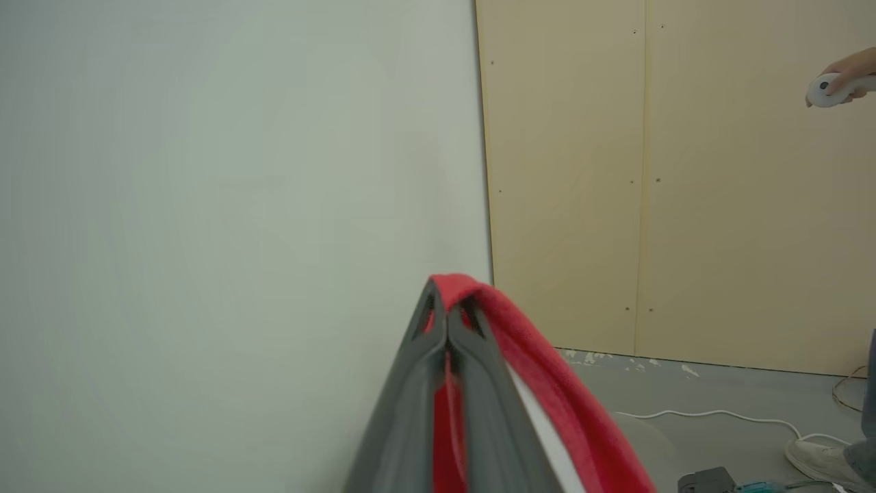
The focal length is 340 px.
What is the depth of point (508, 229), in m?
0.860
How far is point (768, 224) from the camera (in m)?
0.637
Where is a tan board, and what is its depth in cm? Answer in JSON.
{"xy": [561, 45], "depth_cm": 71.2}
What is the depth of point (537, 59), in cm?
73.8
